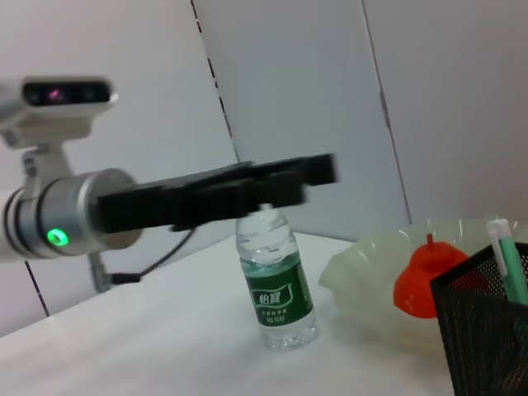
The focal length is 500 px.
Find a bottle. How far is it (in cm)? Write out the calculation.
Pixel: (266, 243)
Opposite edges: (248, 285), (302, 269)
Size in the image = √((302 − 248)² + (285 − 269)²) = 56 px
Real size ≈ 5.6 cm
Depth = focal length × real size / size in the image = 500 × 5.6 / 56 = 50.0 cm
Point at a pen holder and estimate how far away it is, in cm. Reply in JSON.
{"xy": [483, 326], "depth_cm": 29.0}
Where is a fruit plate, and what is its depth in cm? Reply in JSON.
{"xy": [361, 274], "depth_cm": 55.1}
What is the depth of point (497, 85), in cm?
48.9
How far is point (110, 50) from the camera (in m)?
0.839
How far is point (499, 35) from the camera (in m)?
0.470
